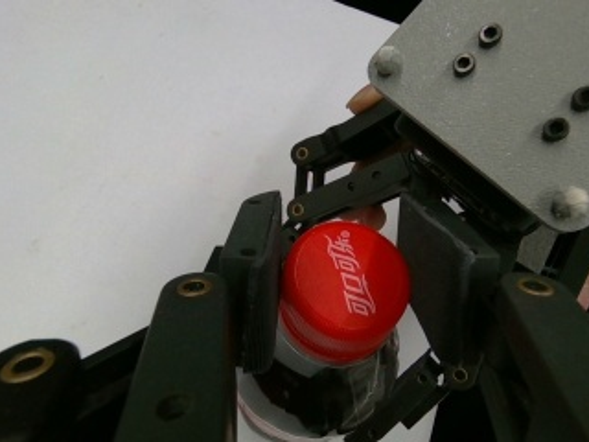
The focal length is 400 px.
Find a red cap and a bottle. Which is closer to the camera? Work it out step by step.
Red cap: pixel (346, 280), depth ~ 8.8 cm
Bottle: pixel (306, 400), depth ~ 13.0 cm
Compare the depths: 8.8 < 13.0
Closer to the camera: red cap
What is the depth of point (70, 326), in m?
0.24
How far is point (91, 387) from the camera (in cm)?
6.5
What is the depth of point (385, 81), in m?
0.09
